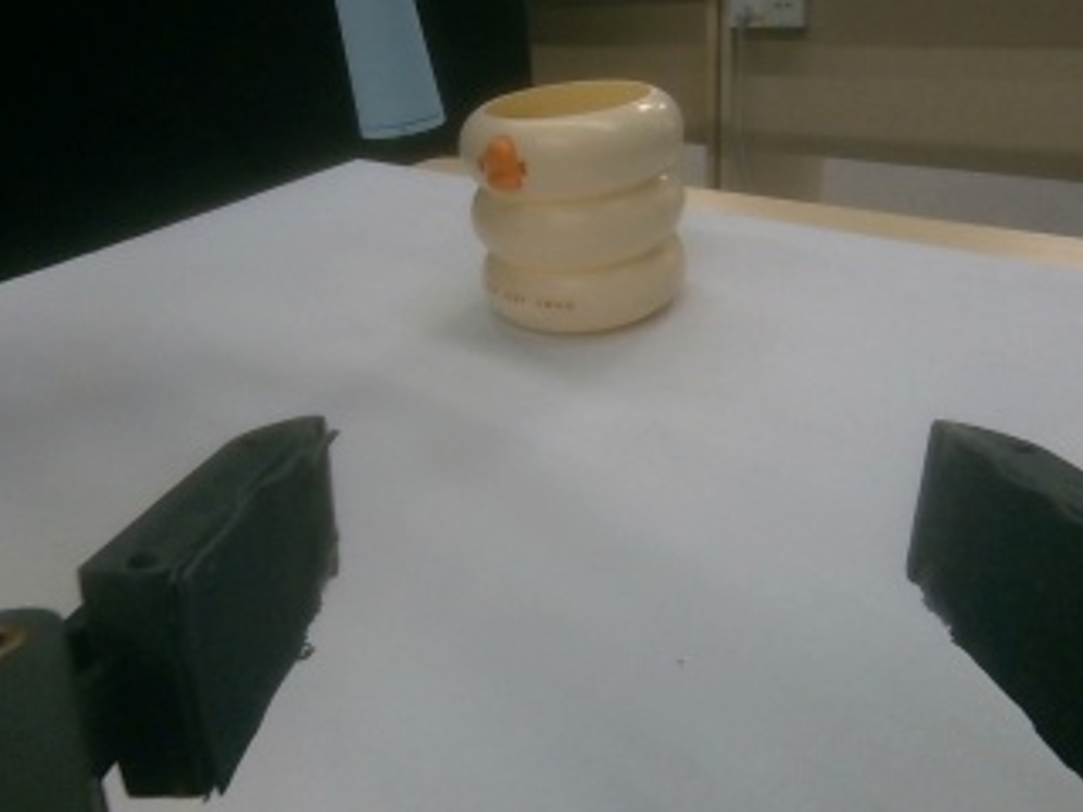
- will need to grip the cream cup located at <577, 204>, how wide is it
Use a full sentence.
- The real width of the cream cup located at <577, 204> is roughly 3.8 in.
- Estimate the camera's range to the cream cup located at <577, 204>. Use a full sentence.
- The cream cup located at <577, 204> lies at roughly 12.4 in from the camera.
